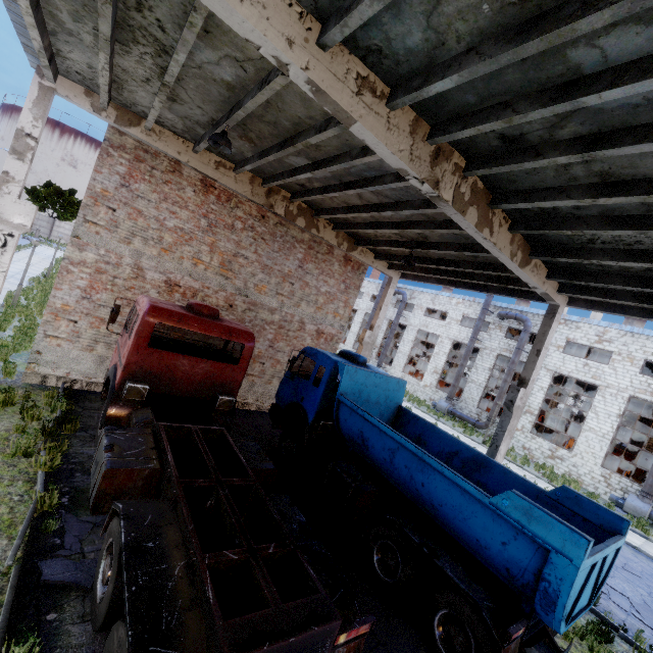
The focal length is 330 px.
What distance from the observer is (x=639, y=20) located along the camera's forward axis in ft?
9.75

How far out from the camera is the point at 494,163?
5.57 meters

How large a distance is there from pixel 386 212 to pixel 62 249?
2287 inches

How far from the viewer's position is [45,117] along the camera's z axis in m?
7.89

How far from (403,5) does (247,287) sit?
388 inches

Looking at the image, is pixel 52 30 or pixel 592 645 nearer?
pixel 52 30

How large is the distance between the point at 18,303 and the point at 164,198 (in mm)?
10677

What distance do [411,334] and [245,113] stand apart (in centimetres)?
3243

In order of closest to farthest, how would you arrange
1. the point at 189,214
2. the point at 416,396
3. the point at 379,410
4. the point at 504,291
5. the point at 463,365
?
the point at 379,410
the point at 189,214
the point at 504,291
the point at 463,365
the point at 416,396

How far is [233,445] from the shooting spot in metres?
6.78

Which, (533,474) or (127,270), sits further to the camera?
(533,474)

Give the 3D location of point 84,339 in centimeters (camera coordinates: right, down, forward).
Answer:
(-737, 39, 993)

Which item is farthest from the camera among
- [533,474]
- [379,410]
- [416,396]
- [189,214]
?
[416,396]

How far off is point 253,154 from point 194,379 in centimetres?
633

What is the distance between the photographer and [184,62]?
228 inches

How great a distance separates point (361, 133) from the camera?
487 centimetres

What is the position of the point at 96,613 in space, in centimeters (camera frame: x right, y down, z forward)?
(-294, 367, 417)

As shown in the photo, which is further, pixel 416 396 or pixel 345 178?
pixel 416 396

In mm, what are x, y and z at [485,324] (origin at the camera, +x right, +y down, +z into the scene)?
(21594, -208, 44438)

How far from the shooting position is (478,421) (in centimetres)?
2734

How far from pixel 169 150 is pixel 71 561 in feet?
31.8

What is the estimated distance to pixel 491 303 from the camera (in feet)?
98.6

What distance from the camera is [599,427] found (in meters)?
22.2
